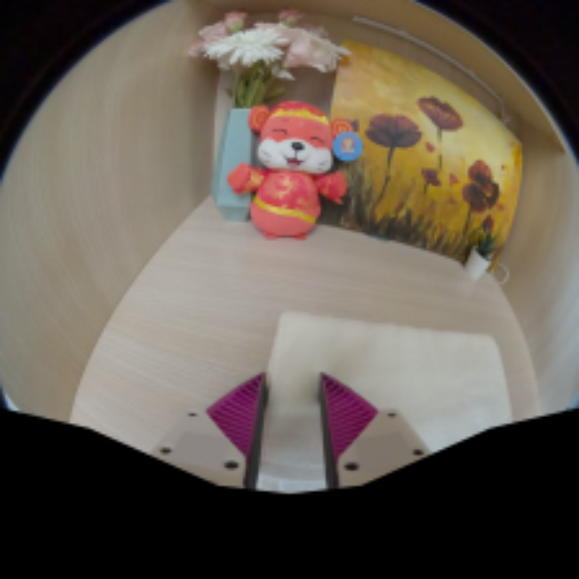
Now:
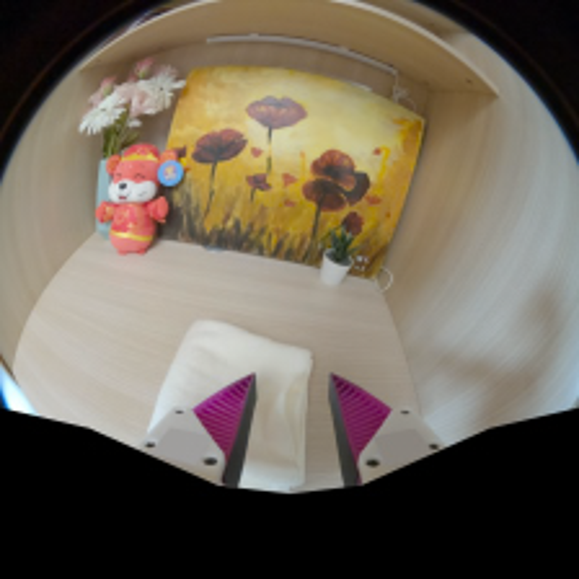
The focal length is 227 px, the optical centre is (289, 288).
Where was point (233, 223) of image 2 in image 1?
[405, 213]
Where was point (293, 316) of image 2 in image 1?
[472, 308]
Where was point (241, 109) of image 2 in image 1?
[412, 101]
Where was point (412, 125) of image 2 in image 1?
[517, 149]
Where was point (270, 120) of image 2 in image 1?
[439, 120]
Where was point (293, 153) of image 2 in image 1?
[456, 156]
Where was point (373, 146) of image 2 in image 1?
[501, 162]
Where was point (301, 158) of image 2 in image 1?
[462, 162]
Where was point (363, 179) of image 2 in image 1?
[496, 189]
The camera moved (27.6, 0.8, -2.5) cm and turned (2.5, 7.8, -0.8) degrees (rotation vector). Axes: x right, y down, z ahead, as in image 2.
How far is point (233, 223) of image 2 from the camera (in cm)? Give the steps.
In image 1: (405, 213)
Lens distortion: too large to triangulate
Depth ≈ 42.4 cm
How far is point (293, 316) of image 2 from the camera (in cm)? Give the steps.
In image 1: (472, 308)
Lens distortion: too large to triangulate
Depth ≈ 36.6 cm
